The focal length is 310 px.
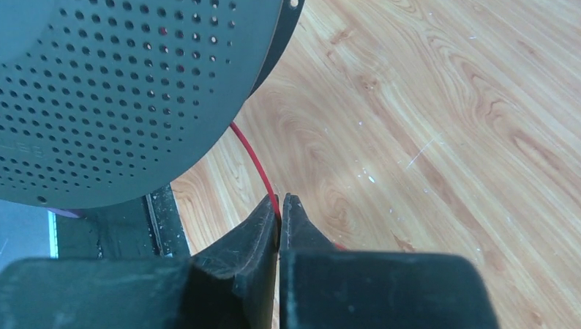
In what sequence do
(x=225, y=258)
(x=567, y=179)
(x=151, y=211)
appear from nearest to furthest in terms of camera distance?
(x=225, y=258), (x=567, y=179), (x=151, y=211)

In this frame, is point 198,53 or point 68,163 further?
point 68,163

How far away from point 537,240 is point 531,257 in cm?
1.6

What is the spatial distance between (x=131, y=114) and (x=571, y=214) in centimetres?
35.3

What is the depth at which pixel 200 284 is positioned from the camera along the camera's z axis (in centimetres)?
4.3

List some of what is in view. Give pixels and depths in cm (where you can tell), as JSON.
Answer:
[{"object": "spool", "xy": [115, 86], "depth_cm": 9.5}, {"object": "red cable", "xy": [257, 162]}]

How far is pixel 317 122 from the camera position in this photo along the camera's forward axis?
0.376 meters

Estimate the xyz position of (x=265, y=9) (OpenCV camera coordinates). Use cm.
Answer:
(-0.7, -4.1, 8.2)

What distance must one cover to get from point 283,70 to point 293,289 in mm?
414

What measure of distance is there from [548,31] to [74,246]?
0.610 meters

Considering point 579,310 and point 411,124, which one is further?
point 411,124

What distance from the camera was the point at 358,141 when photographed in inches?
13.91

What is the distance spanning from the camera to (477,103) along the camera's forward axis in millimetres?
339

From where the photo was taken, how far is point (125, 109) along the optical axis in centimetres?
9.9

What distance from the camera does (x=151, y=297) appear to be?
31mm

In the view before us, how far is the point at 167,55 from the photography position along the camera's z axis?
0.088 metres

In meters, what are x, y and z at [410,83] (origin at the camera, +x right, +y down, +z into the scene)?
(0.142, -0.095, 0.368)

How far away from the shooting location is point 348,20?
0.433m
